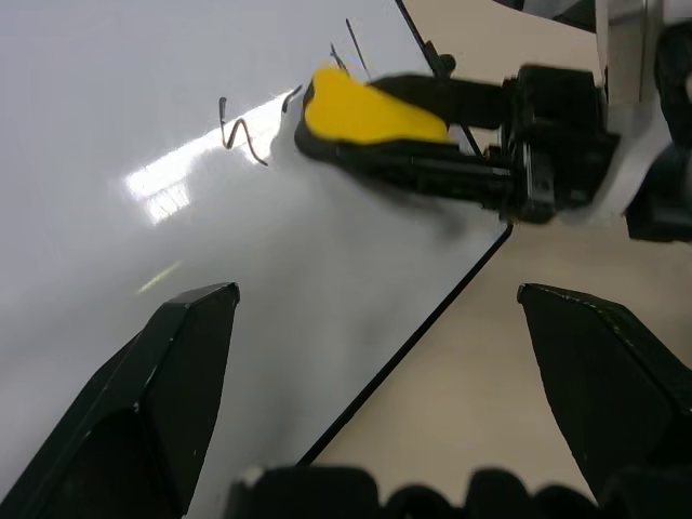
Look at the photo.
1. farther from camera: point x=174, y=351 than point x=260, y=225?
No.
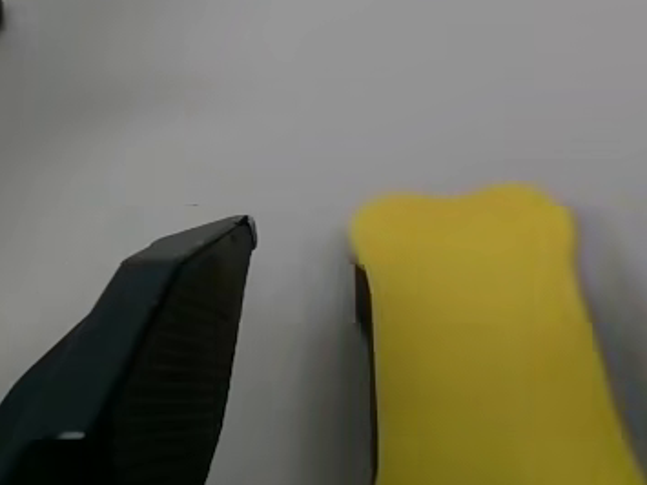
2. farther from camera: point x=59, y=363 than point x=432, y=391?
No.
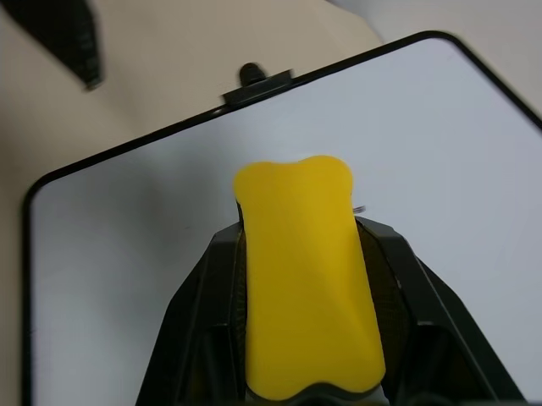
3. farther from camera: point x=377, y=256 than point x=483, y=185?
No.
